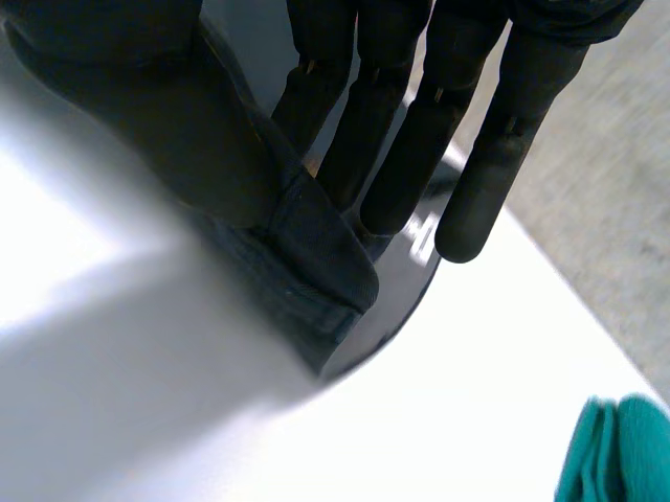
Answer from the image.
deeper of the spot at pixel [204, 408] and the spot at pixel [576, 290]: spot at pixel [576, 290]
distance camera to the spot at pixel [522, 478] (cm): 26.3
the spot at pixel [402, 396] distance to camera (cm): 23.6
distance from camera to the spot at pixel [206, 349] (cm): 17.9
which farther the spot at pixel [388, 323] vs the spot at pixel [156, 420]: spot at pixel [388, 323]
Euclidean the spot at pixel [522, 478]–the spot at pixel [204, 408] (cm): 21.7
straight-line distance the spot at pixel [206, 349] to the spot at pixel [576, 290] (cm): 57.7
